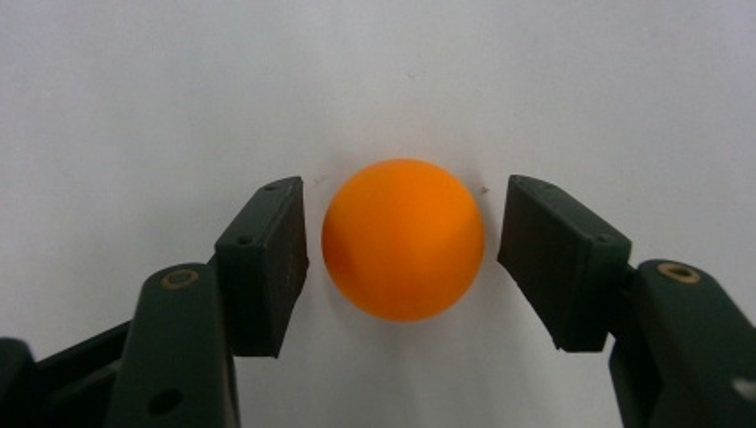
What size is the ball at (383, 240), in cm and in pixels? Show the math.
Real size ≈ 3.7 cm
Edges: (321, 240), (484, 240)
Apparent size = 484 - 321 = 163 px
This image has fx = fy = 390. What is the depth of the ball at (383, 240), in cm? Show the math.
Distance from the camera = focal length × real size / apparent size = 390 × 3.7 / 163 = 8.9 cm
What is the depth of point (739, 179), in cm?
12.4
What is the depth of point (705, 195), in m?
0.124
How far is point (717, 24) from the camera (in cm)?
12.3
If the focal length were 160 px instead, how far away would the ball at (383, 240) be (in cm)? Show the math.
Distance from the camera = focal length × real size / apparent size = 160 × 3.7 / 163 = 3.6 cm
